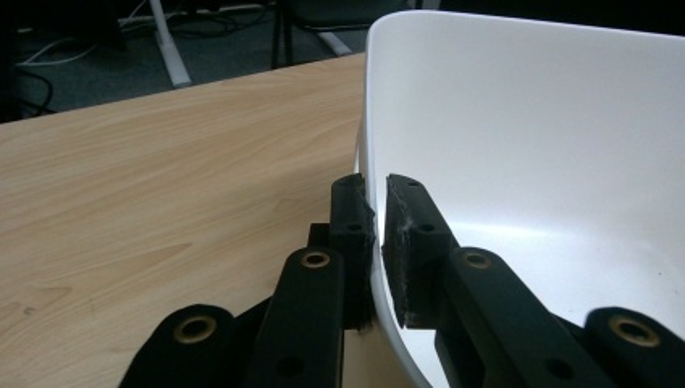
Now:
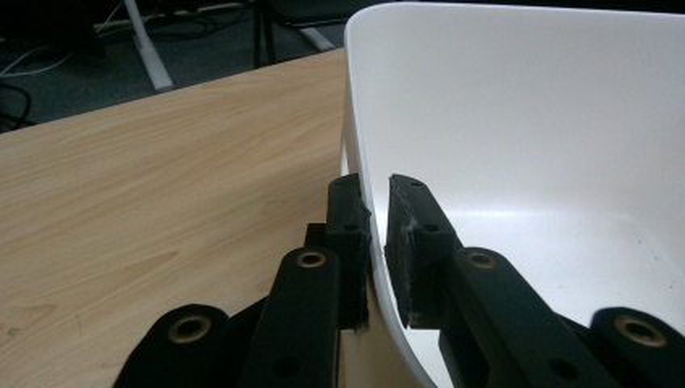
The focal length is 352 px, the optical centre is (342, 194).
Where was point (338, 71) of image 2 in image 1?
[357, 76]
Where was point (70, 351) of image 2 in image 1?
[82, 334]
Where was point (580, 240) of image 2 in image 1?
[594, 256]
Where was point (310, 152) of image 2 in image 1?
[326, 154]
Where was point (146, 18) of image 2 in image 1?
[168, 15]
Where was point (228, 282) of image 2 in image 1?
[239, 276]
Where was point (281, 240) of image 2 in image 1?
[294, 238]
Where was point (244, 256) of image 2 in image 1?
[256, 251]
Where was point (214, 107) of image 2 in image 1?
[233, 104]
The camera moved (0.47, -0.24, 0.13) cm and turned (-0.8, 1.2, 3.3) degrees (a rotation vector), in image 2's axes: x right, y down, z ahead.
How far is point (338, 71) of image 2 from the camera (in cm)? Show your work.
In image 1: (357, 76)
Lens distortion: small
Corrected for the turn = (357, 76) rotated by (0.8, -1.2, -3.3) degrees = (343, 70)
Parallax in x = 343 - 338 = 5 px, too small to triangulate
Depth ≈ 40.9 cm
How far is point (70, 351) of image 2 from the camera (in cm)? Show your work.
In image 1: (82, 334)
Lens distortion: small
Corrected for the turn = (82, 334) rotated by (0.8, -1.2, -3.3) degrees = (80, 346)
Parallax in x = 80 - 70 = 10 px
Pixels from centre = 80 - 342 = -262 px
Depth = (focal length * move right - pixels from centre * move ahead) / parallax = (352 * 0.47 - (-262) * 0.13) / 10 = (165.44 - (-34.06)) / 10 = 199.5 / 10 = 19.9 cm
